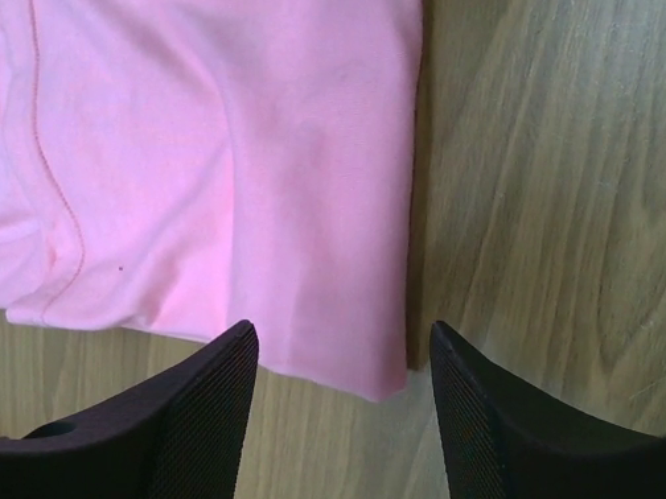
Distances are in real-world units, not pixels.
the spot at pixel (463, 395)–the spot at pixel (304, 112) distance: 118 millimeters
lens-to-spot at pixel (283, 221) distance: 177 millimeters
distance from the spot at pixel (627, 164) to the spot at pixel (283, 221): 106 millimeters
